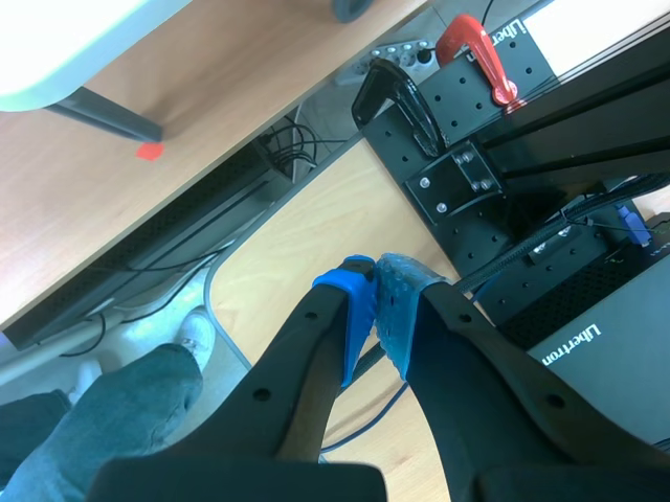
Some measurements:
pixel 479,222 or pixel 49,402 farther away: Pixel 49,402
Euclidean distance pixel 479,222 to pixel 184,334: 0.957 m
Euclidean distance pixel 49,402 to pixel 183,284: 0.454 m
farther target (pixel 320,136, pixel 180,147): Pixel 320,136
